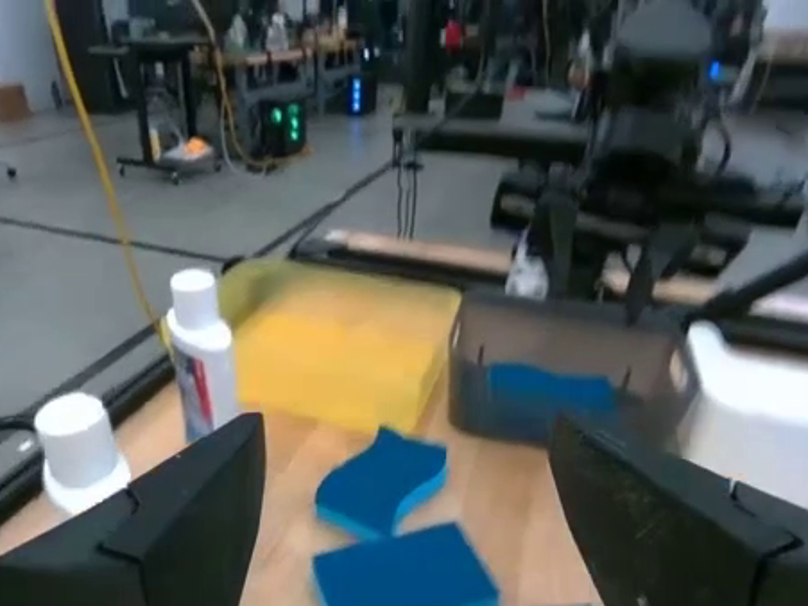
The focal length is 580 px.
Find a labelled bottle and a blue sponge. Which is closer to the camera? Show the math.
Labelled bottle: pixel (196, 325), depth: about 34.9 cm
Blue sponge: pixel (391, 476), depth: about 44.1 cm
Compare the depths: 34.9 < 44.1
Closer: labelled bottle
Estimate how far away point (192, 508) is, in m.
0.071
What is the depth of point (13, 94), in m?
5.526
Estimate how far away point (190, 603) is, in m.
0.071
